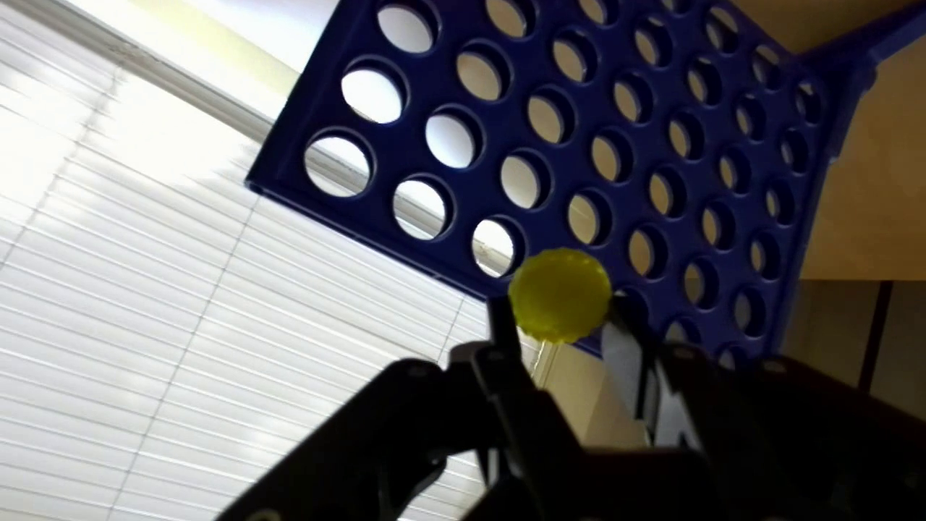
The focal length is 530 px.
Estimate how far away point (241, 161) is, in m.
0.684
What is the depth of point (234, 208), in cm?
68.0
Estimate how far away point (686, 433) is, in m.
0.097
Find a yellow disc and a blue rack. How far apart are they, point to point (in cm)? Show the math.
Yellow disc: at (560, 295), depth ≈ 15.9 cm
Blue rack: at (569, 170), depth ≈ 23.7 cm
Gap in the image plane ≈ 5.4 cm
Depth gap = 23.7 − 15.9 = 7.8 cm
Straight-line distance = √(gap in the image plane² + depth gap²) = √(5.4² + 7.8²) = 9.5 cm
